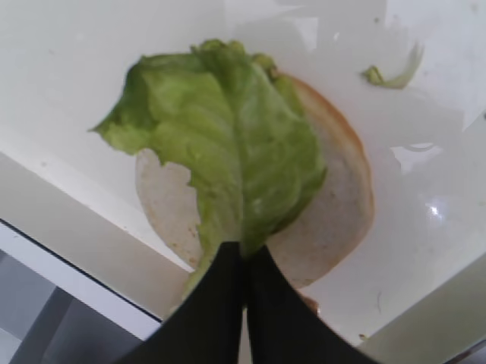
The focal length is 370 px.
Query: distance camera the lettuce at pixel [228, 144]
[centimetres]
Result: Roughly 11.2 centimetres from the viewpoint.
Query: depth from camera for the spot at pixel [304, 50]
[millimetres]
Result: The spot at pixel [304, 50] sits about 124 millimetres away.
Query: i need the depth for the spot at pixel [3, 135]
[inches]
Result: Its depth is about 6.7 inches.
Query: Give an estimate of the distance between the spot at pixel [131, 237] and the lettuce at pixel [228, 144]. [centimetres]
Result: Looks like 9.4 centimetres.
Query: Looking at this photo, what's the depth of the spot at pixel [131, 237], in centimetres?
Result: Around 18.0 centimetres.
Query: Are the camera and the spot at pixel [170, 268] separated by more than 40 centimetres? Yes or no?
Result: No
